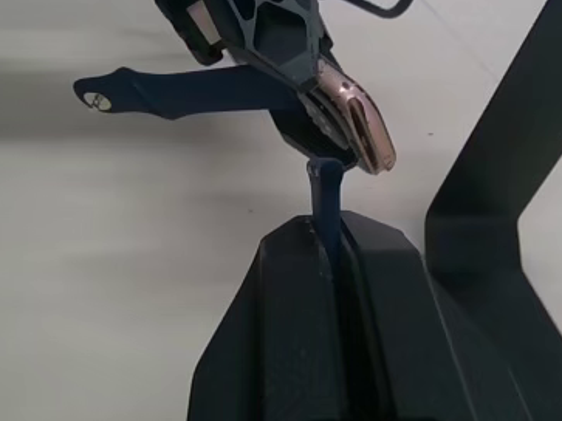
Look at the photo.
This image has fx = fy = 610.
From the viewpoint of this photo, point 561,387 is 0.253 meters away.
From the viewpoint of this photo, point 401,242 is 0.081 meters away.
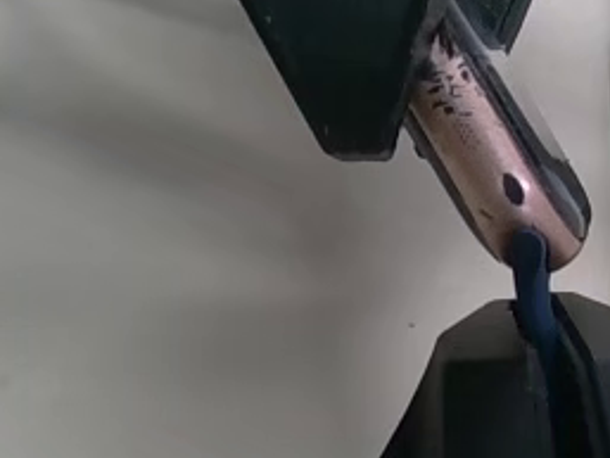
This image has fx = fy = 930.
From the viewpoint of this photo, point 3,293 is 0.134 meters away.
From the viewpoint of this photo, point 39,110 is 0.145 meters away.
